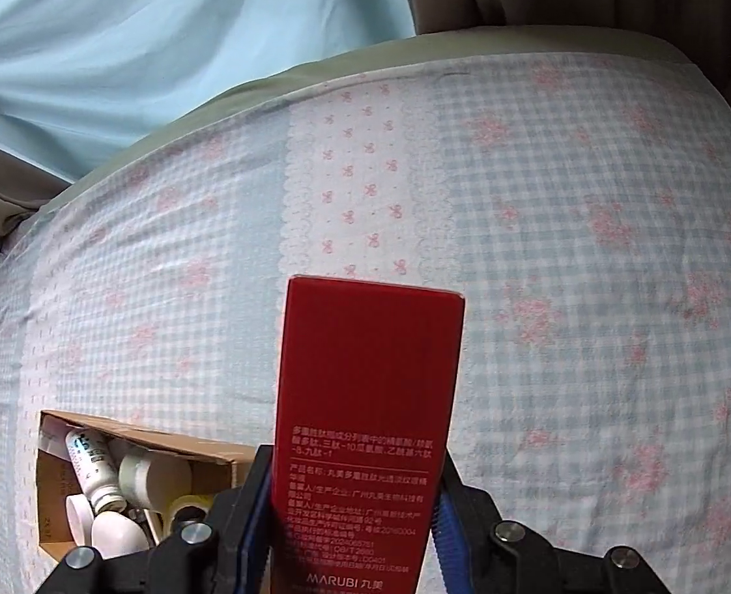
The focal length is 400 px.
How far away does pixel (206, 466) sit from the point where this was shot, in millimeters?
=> 355 millimeters
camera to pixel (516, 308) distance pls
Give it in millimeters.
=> 319 millimeters
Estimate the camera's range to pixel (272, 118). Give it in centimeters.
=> 49.8 centimeters
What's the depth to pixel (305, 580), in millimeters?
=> 84 millimeters
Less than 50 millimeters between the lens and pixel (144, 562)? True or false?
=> False
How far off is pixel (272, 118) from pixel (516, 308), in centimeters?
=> 39.8 centimeters
